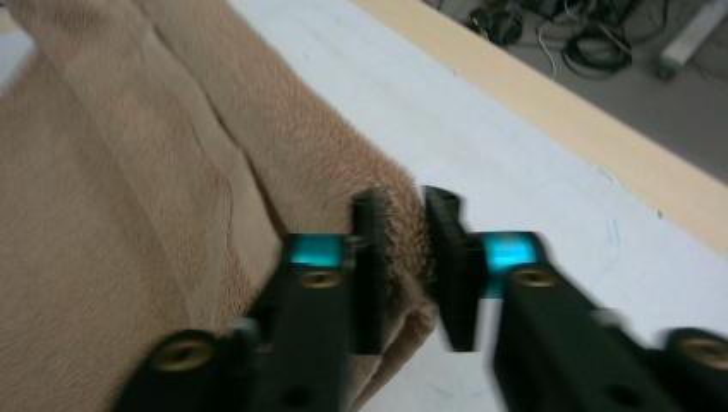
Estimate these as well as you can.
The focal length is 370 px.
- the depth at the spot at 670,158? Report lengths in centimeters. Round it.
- About 29 centimeters from the camera.
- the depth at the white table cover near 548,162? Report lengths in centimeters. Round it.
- About 29 centimeters from the camera.
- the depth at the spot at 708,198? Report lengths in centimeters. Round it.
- About 27 centimeters from the camera.
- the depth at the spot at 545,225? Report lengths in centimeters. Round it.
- About 26 centimeters from the camera.
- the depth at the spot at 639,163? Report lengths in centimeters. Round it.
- About 29 centimeters from the camera.
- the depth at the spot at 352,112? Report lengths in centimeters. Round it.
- About 33 centimeters from the camera.
